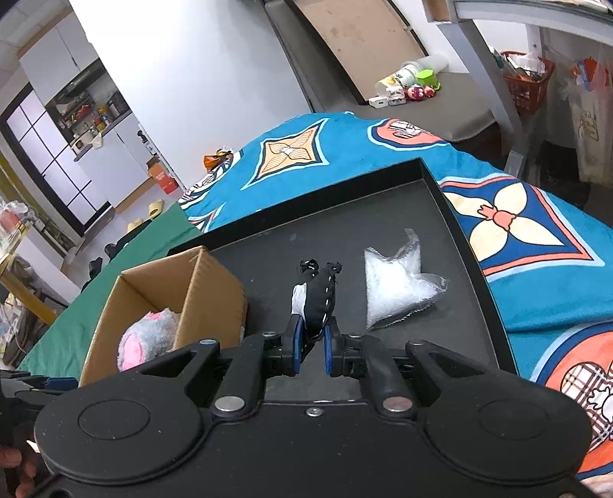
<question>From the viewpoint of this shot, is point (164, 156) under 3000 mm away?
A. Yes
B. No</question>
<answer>A. Yes</answer>
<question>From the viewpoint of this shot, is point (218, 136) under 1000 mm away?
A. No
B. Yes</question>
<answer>A. No</answer>
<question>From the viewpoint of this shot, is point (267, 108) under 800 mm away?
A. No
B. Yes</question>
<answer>A. No</answer>
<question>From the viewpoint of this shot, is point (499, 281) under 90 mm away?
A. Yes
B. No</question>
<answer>B. No</answer>
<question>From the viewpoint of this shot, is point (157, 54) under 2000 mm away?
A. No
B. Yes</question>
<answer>B. Yes</answer>
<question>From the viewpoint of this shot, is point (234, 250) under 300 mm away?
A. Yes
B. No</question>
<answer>B. No</answer>
